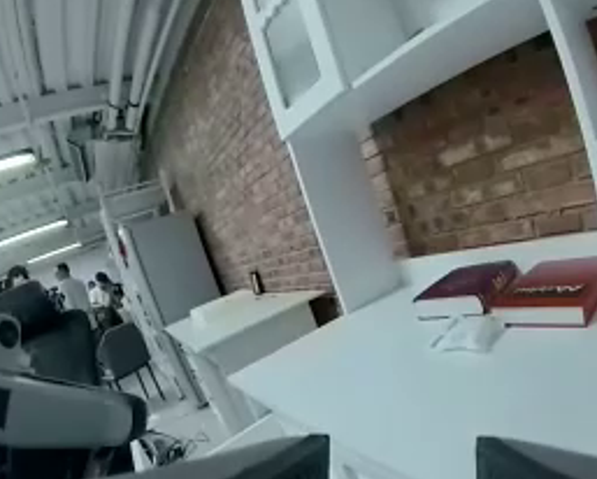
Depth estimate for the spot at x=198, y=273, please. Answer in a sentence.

I'd estimate 2878 millimeters.

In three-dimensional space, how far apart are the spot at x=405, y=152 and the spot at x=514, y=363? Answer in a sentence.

It's about 754 millimeters.

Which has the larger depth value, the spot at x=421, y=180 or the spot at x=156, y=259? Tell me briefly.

The spot at x=156, y=259, I'd say.

